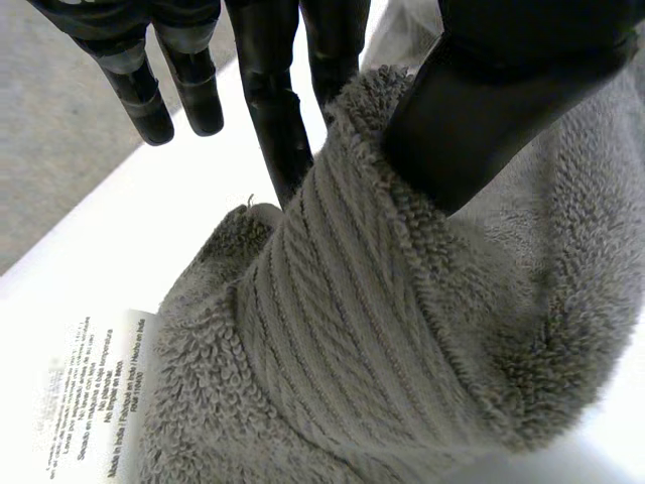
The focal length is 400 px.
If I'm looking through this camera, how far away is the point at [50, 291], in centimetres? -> 48.0
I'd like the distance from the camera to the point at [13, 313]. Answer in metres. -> 0.503
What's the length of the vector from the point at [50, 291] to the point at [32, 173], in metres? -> 0.240
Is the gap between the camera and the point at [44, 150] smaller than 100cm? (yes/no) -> yes
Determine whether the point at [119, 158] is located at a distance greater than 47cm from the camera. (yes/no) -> yes
